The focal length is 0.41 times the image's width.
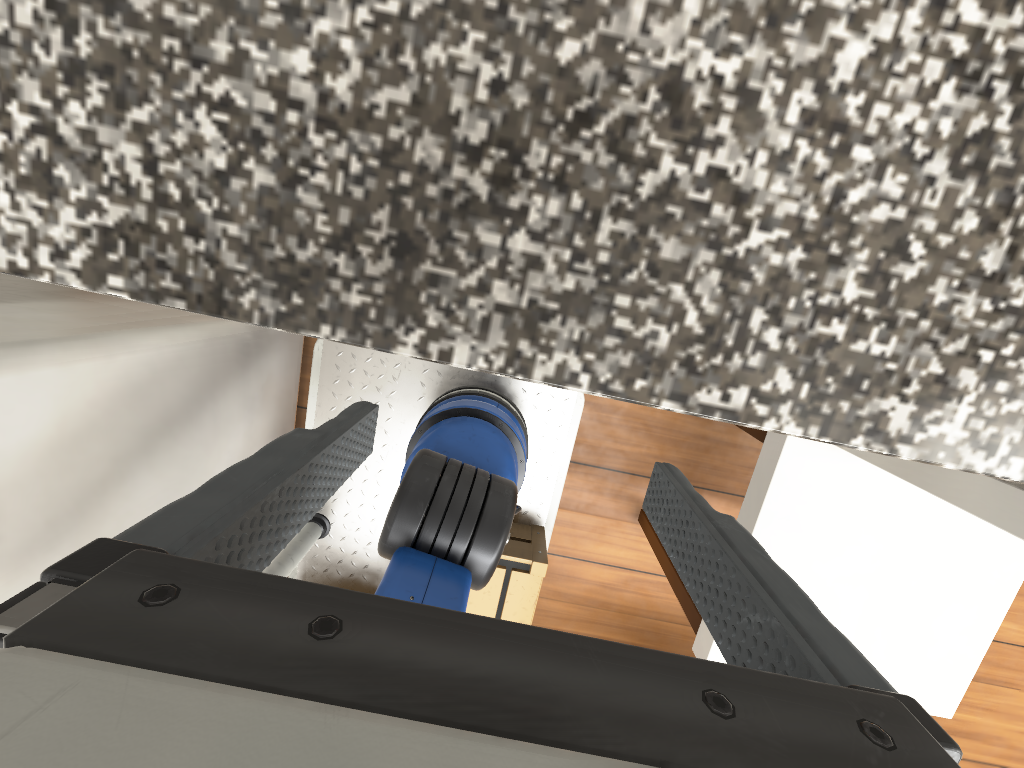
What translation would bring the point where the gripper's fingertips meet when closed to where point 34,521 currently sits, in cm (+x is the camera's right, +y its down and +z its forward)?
(-55.7, 12.6, 30.9)

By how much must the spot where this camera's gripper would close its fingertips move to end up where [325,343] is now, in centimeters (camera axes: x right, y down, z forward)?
(-35.9, -11.2, 64.2)

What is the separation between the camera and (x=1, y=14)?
156 millimetres

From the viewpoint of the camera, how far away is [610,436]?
1159mm

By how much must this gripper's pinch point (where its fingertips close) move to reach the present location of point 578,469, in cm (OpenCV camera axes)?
(17.7, 19.5, 97.5)

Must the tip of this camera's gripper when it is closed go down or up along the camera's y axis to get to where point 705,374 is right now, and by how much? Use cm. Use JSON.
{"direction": "up", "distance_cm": 3.8}

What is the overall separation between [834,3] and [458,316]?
0.169 meters

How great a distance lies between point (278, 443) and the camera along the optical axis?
0.462 ft

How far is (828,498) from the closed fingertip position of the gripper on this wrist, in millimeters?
684

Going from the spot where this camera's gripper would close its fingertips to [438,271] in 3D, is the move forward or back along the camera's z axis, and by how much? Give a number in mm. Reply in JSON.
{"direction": "back", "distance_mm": 33}

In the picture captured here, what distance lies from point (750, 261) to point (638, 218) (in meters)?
0.047

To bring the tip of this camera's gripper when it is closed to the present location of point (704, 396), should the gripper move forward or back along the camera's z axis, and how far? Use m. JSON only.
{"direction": "back", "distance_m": 0.024}

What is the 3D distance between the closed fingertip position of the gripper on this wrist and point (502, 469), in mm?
435

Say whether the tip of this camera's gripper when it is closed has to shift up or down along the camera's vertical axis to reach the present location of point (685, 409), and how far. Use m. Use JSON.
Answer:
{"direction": "up", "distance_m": 0.023}

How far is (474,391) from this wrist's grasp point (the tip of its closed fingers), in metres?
0.580

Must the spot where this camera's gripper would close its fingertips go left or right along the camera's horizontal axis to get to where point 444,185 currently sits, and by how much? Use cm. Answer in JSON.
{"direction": "left", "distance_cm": 2.6}

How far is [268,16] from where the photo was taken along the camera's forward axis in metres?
0.155

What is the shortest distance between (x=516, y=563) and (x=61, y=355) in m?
0.707

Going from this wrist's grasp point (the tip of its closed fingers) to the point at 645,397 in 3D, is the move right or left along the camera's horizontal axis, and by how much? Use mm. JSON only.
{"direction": "right", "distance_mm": 55}

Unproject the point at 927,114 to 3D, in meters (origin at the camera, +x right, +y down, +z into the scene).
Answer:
(0.149, -0.096, 0.158)
